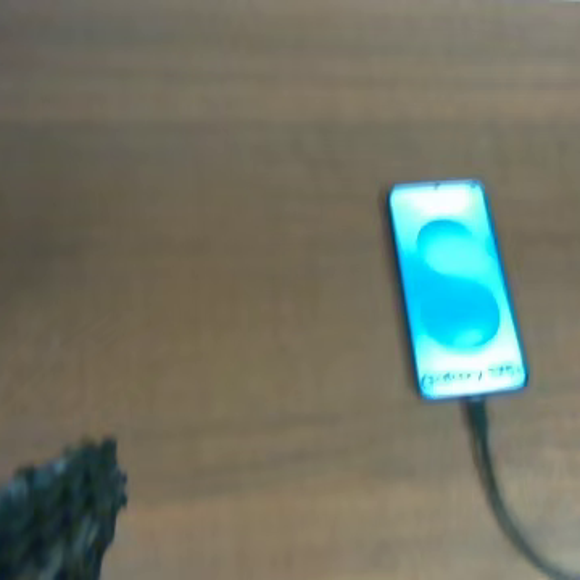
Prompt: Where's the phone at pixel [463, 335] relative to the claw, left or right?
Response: right

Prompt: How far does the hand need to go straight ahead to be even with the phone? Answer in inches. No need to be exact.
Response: 9in

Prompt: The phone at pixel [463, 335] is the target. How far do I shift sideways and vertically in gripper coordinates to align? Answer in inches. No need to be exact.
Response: 2in right, 4in down

